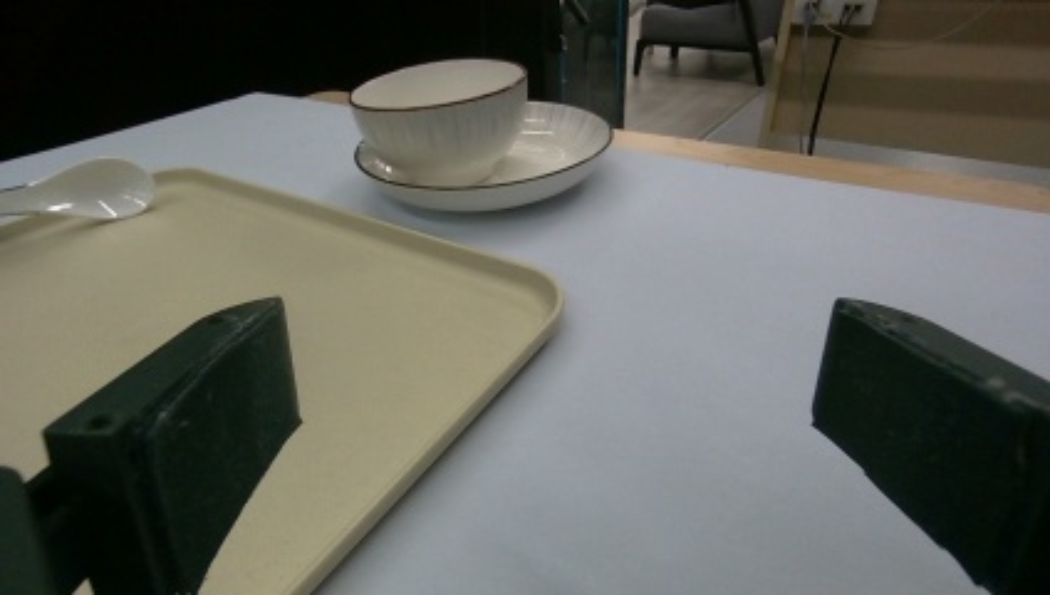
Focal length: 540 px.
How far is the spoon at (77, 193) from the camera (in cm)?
36.7
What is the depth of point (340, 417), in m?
0.209
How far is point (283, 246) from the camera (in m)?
0.330
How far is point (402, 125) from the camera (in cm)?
31.7
